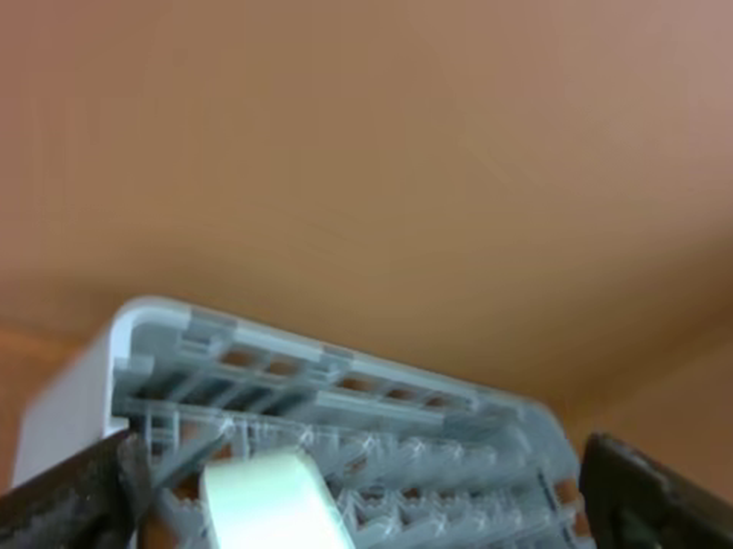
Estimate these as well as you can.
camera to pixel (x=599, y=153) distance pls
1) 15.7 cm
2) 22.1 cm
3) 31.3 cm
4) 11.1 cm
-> 3
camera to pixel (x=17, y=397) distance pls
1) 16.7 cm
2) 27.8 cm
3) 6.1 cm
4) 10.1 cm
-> 2
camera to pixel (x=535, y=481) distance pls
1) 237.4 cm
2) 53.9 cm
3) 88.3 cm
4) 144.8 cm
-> 2
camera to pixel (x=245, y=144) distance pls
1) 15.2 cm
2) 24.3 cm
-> 2
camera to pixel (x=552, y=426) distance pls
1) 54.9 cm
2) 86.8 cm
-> 1
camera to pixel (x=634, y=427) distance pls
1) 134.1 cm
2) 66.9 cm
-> 2
